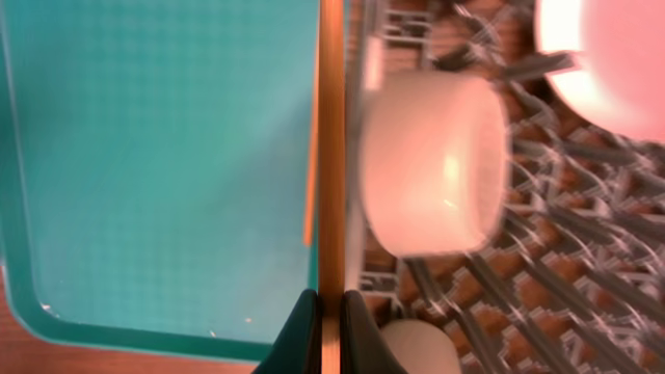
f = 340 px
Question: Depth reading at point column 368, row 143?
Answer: Around 168 millimetres.

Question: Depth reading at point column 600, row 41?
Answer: Around 214 millimetres.

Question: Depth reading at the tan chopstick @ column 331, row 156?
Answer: Around 93 millimetres.

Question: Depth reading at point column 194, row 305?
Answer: Around 325 millimetres.

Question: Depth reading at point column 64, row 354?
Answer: Around 344 millimetres.

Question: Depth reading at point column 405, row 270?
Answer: Around 298 millimetres.

